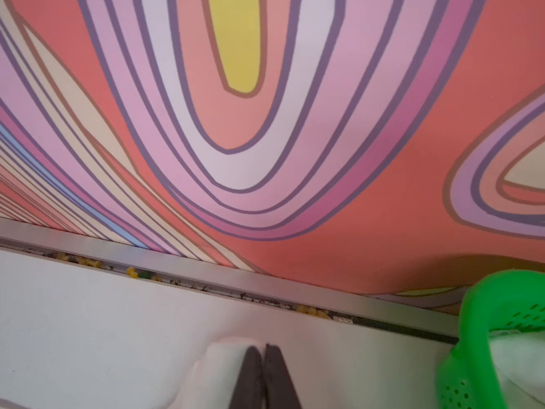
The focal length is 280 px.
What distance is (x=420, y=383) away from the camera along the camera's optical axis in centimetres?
24.5

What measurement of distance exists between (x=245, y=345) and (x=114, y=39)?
0.605 ft

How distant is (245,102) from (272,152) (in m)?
0.038

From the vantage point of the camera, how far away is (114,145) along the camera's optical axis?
200mm

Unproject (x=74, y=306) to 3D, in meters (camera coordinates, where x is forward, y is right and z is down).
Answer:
(0.238, -0.177, 0.085)

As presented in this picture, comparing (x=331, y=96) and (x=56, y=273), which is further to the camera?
(x=56, y=273)

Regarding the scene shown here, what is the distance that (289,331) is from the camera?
254 millimetres

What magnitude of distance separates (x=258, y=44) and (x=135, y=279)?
0.739 feet

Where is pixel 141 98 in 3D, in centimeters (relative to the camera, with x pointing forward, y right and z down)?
(16.9, -8.2, -6.2)

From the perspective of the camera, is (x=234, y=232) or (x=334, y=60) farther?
(x=234, y=232)

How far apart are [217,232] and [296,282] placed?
0.101 meters

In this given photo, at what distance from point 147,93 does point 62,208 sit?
18.1 cm

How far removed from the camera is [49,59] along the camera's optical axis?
157 millimetres

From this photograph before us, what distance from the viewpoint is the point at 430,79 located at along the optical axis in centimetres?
14.1

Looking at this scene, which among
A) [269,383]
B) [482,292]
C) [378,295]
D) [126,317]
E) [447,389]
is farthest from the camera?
[378,295]

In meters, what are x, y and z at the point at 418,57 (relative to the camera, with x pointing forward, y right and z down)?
(0.135, 0.069, -0.065)

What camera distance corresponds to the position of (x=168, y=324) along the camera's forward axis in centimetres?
24.2

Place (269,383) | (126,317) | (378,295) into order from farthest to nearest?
(378,295)
(126,317)
(269,383)

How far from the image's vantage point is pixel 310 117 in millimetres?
164

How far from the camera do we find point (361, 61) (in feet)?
0.457

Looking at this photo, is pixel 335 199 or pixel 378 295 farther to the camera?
pixel 378 295

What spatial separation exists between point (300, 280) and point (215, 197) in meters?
0.134

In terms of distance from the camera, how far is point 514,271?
0.673 feet
